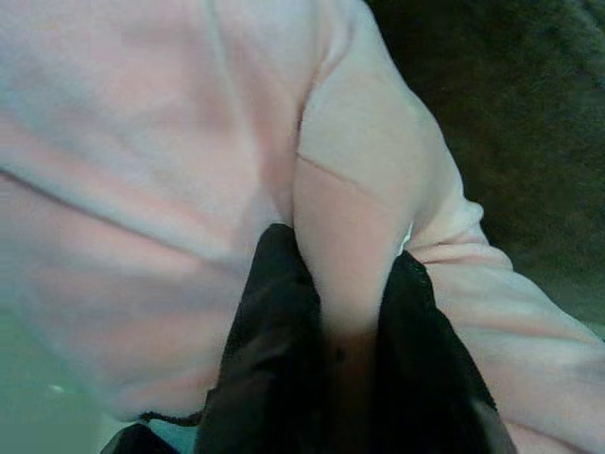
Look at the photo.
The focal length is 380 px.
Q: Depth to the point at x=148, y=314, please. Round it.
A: 0.09 m.
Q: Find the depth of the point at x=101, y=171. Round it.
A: 0.09 m.
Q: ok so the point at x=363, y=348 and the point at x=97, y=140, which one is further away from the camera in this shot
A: The point at x=97, y=140.
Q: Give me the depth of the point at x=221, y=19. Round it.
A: 0.09 m.
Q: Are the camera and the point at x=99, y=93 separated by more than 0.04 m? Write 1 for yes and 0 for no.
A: 1
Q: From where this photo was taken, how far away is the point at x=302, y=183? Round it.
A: 0.08 m.
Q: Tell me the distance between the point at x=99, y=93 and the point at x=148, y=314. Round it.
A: 0.05 m.
